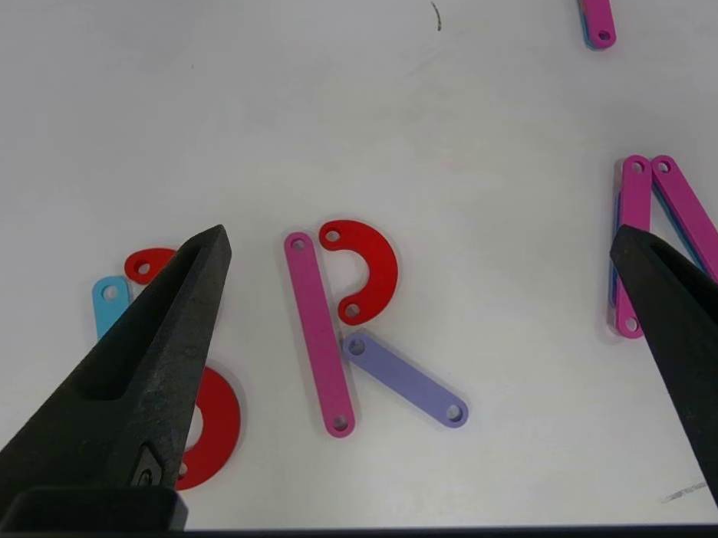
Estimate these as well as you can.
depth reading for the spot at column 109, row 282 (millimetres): 307
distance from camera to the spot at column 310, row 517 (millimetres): 285
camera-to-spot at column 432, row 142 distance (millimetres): 349
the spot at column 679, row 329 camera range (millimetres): 92
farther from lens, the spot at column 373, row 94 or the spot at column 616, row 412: spot at column 373, row 94
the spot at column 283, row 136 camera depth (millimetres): 348
